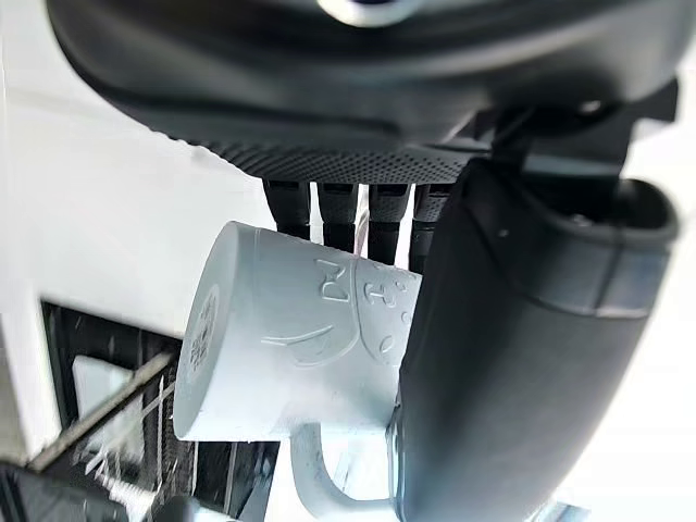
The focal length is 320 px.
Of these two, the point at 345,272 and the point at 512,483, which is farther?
the point at 345,272

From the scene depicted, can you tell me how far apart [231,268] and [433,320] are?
0.183 ft

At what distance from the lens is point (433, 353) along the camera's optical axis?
0.061m

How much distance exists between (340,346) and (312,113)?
0.061 metres

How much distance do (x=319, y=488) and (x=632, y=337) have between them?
0.262ft

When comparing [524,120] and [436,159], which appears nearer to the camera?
[524,120]

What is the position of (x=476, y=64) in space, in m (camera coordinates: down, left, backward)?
(-0.027, -0.014, -0.041)

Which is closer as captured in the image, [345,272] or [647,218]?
[647,218]

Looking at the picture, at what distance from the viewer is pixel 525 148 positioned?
0.047m

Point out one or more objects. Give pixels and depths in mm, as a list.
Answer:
- cup (285, 338): 85 mm

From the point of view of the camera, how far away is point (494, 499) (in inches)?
2.45

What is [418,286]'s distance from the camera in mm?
117

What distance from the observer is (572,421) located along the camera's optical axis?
0.054 meters

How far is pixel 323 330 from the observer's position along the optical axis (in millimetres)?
90

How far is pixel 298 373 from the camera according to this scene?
86mm

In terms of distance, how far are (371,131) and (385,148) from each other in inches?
0.40

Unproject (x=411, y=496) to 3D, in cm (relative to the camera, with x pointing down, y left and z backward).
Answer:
(4.9, -1.1, -7.2)

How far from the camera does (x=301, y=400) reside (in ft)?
0.287
